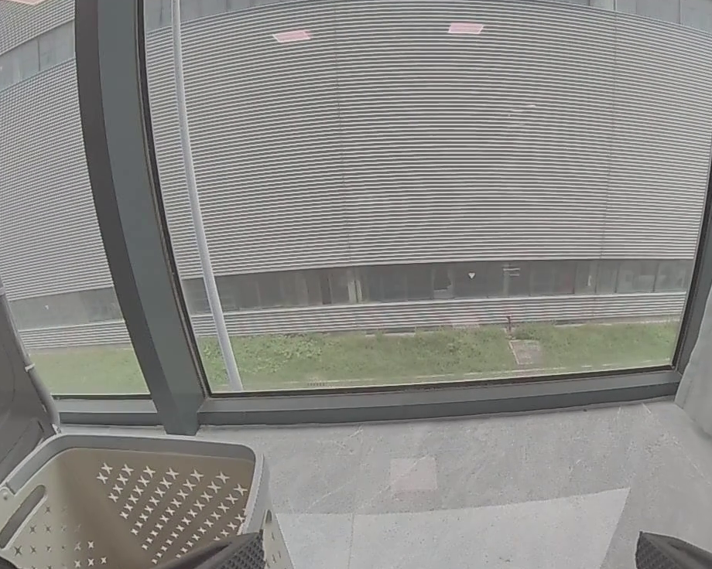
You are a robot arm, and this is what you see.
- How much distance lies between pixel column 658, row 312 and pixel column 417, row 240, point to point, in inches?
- 29 inches or so.
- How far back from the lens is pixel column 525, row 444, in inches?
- Somewhere near 34 inches.
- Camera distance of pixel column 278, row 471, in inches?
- About 35 inches from the camera.
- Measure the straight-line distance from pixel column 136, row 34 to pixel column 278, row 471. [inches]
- approx 43 inches
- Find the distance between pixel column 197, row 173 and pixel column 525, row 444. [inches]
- It comes to 40 inches.
